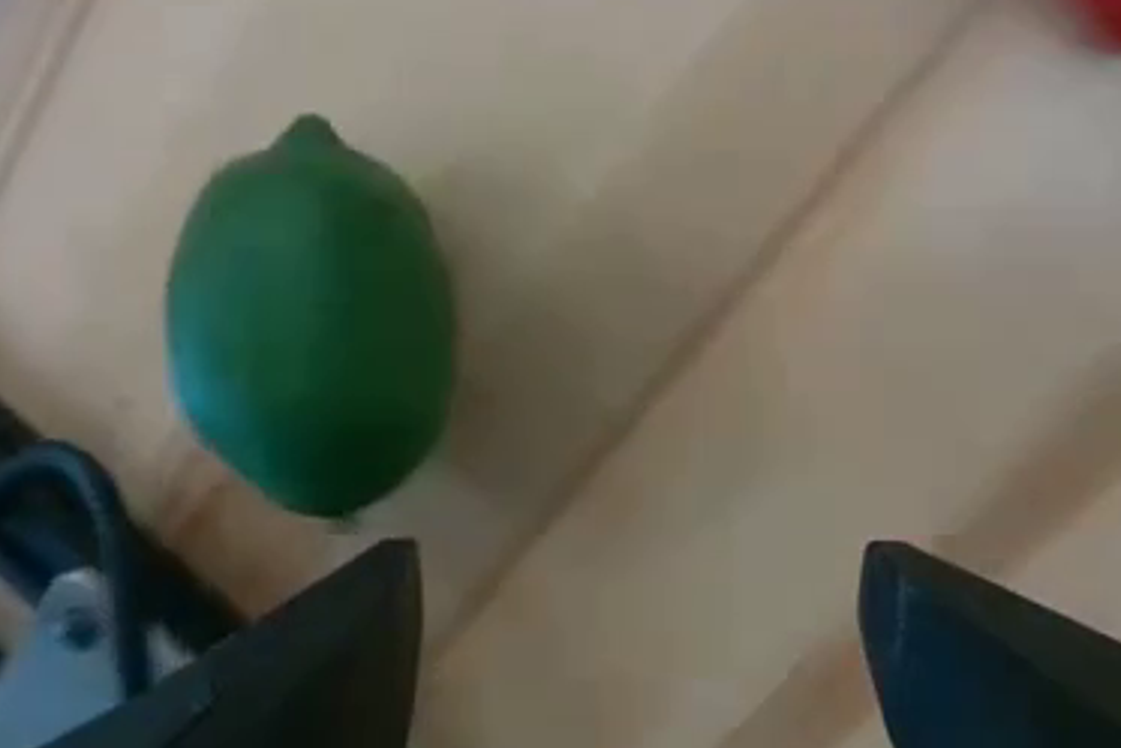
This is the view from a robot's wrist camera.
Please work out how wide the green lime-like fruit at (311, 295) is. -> 2.2 inches
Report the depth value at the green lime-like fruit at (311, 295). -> 6.0 inches
